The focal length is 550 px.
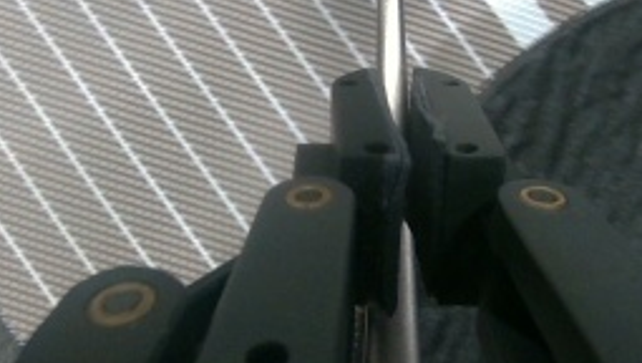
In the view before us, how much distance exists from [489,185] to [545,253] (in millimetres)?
18

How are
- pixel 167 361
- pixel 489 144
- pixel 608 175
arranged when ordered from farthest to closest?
pixel 608 175 > pixel 489 144 > pixel 167 361

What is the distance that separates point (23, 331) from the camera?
14.3cm

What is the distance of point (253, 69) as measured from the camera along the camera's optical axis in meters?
0.146

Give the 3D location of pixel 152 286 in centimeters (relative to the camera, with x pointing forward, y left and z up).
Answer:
(6.8, 2.0, -1.3)

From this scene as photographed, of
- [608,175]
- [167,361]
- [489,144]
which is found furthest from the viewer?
[608,175]

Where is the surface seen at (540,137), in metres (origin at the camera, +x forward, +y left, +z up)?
(0.125, -0.051, 0.010)

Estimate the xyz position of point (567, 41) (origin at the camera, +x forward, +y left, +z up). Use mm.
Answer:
(121, -57, 32)

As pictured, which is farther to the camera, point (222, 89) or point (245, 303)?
point (222, 89)

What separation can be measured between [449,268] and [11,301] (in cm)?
11.6

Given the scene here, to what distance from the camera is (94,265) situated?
0.473 feet

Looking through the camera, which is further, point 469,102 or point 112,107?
point 112,107

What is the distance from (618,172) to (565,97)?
0.076 feet

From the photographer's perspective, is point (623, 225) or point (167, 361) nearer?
point (167, 361)

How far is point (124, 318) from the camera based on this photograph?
0.063m

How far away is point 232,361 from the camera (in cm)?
5.4

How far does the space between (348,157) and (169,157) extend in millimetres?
75

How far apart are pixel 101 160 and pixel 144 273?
0.084 m

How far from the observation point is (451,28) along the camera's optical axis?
145mm

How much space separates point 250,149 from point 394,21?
52 millimetres

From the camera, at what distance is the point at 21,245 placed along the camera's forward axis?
14.5 cm

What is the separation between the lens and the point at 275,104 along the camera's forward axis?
0.477 feet

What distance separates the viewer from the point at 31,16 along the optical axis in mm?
148
